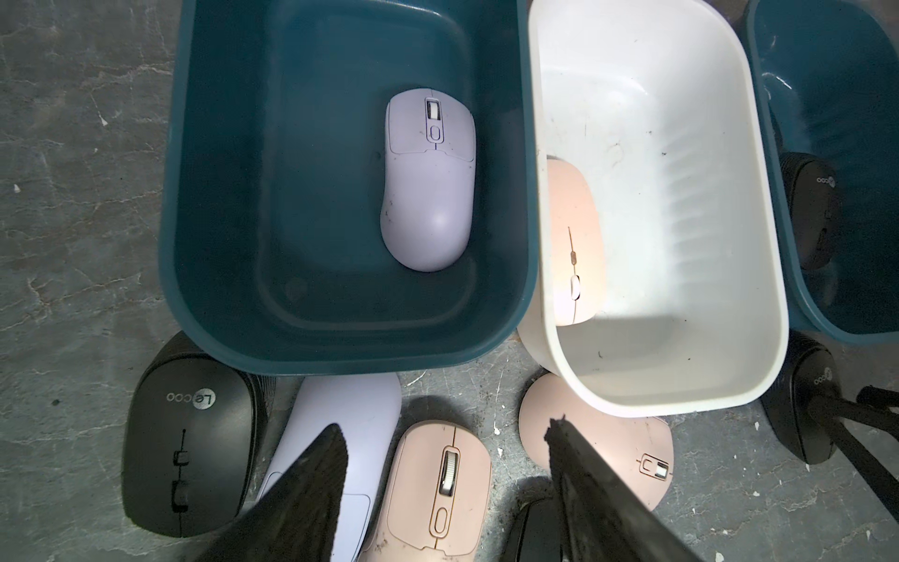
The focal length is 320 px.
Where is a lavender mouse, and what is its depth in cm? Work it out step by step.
Position in the image: (427, 179)
Edges: (424, 271), (433, 89)
Apparent size = sqrt((433 - 424)**2 + (271 - 89)**2) = 182 px
Actual size ~ 10.9 cm
Distance from the camera = focal length * actual size / apparent size = 320 * 10.9 / 182 = 19.2 cm
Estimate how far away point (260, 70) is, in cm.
19.6
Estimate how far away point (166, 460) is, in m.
0.15
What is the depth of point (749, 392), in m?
0.18
